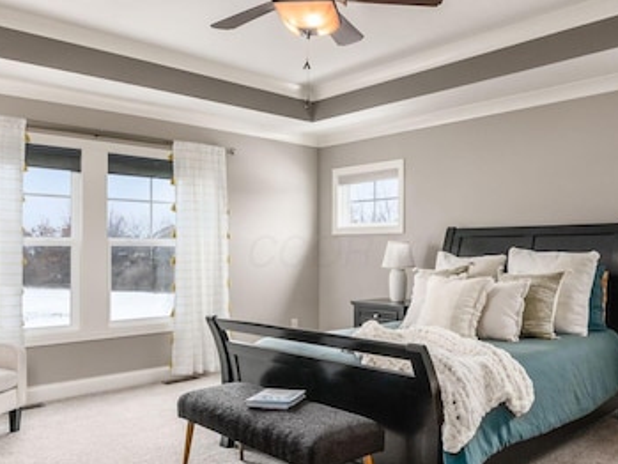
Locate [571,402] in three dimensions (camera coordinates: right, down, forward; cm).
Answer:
(144, 94, 305)

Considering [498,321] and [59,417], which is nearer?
[498,321]

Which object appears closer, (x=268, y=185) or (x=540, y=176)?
(x=540, y=176)

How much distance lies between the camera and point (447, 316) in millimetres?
3452

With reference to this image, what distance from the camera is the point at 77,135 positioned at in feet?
15.8

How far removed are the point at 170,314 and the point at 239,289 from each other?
0.77 m

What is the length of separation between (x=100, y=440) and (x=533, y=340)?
2.74m

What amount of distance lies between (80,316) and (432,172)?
326cm

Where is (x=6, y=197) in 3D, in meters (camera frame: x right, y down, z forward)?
(-2.19, -0.25, 4.46)

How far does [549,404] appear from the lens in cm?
288

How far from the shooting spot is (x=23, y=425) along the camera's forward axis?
4036mm

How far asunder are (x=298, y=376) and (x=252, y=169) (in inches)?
127

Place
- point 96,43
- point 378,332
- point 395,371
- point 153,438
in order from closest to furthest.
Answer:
point 395,371, point 378,332, point 153,438, point 96,43

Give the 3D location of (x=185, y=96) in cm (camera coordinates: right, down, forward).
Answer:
(-100, -110, 489)

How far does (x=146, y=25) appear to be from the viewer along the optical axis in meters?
4.21

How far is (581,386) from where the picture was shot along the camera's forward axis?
3.17 m

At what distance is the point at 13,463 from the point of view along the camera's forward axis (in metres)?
3.34

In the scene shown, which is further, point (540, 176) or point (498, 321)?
point (540, 176)

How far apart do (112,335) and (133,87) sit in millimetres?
2029

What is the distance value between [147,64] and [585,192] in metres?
3.47

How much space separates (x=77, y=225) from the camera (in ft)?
16.0

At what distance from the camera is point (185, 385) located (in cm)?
507

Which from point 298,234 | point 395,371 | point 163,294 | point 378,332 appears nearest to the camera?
point 395,371
